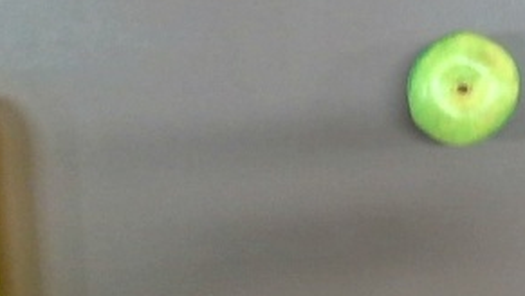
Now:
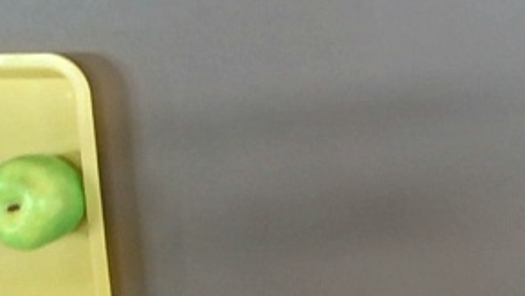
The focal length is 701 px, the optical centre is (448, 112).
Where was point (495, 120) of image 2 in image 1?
[429, 176]
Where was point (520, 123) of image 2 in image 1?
[457, 181]
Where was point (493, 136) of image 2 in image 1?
[427, 194]
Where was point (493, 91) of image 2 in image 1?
[427, 144]
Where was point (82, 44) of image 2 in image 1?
out of view
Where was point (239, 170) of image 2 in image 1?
[150, 226]
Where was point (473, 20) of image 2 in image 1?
[406, 67]
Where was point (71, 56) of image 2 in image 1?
out of view
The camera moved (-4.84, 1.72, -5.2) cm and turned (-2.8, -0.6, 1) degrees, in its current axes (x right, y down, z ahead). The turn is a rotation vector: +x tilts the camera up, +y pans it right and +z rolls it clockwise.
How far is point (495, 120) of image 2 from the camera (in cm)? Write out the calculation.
Match in image 1: (429, 176)
Lens distortion: small
With the camera's turn undone = (429, 176) rotated by (2.8, 0.6, -1) degrees = (437, 142)
Parallax in x = 437 - 495 = -58 px
Pixels from centre = 437 - 448 = -11 px
Depth = (focal length · move right - pixels from centre · move ahead) / parallax = (701 · (-4.84) - (-11) · (-5.2)) / (-58) = (-3392.84 - 57.2) / (-58) = -3450.04 / (-58) = 59.5 cm
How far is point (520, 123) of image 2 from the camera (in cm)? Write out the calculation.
Match in image 1: (457, 181)
Lens distortion: small
With the camera's turn undone = (457, 181) rotated by (2.8, 0.6, -1) degrees = (465, 146)
Parallax in x = 465 - 520 = -55 px
Pixels from centre = 465 - 448 = 17 px
Depth = (focal length · move right - pixels from centre · move ahead) / parallax = (701 · (-4.84) - 17 · (-5.2)) / (-55) = (-3392.84 - (-88.4)) / (-55) = -3304.44 / (-55) = 60.1 cm
